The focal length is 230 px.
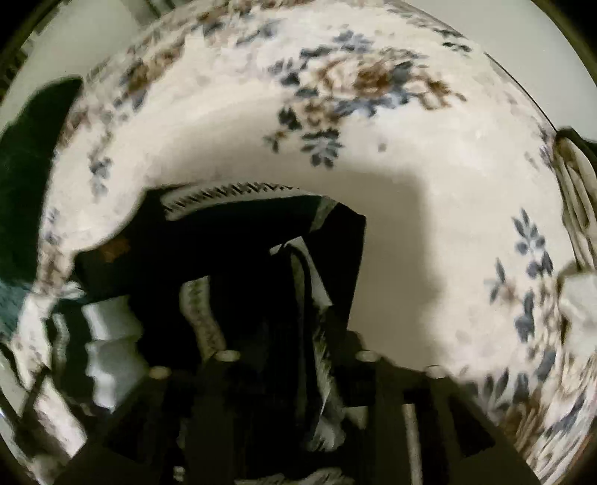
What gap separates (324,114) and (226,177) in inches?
3.11

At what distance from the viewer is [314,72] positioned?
0.144 meters

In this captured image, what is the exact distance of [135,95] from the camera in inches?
7.74

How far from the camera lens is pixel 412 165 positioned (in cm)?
11.9

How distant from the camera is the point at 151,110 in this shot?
7.04 inches

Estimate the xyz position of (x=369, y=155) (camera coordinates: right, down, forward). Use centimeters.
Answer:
(4.4, -5.8, 12.5)

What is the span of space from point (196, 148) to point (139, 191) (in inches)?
2.54

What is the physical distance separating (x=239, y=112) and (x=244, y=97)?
0.70 inches

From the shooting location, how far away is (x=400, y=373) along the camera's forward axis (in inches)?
2.68

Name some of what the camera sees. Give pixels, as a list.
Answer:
- dark garment (239, 231)

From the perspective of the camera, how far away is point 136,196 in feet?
0.519

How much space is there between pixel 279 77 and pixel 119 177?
0.589ft

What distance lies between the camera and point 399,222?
117 mm

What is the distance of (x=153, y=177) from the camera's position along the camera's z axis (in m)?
0.157

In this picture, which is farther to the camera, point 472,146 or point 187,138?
point 187,138

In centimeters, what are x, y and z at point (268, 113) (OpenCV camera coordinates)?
(-2.1, -10.0, 14.4)

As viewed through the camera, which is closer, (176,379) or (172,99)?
(176,379)
